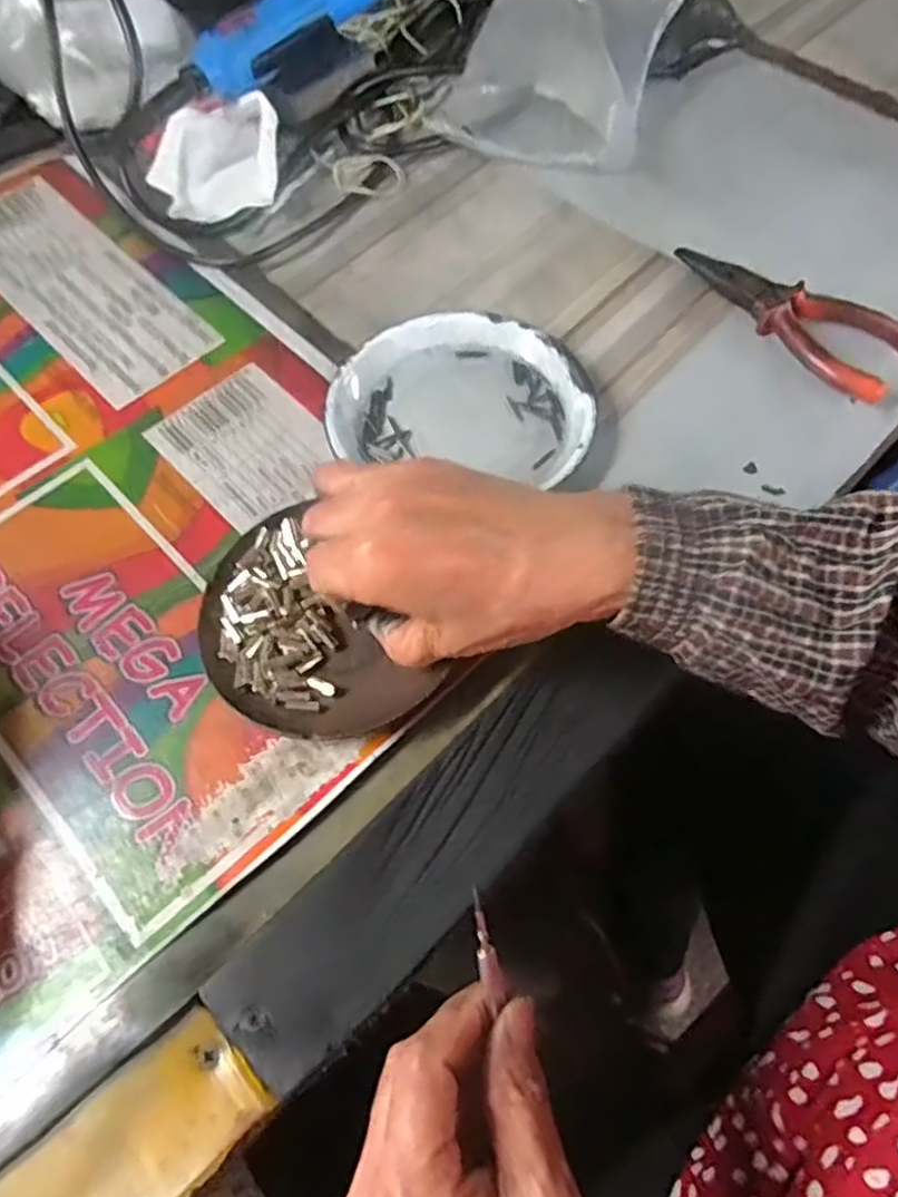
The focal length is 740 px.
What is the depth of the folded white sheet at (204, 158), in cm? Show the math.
Endpoints: (211, 100), (211, 225)
True size ~ 7.8 cm
Size in the image = 225 - 100 = 125 px
Depth = focal length * true size / size in the image = 740 * 7.8 / 125 = 46.2 cm
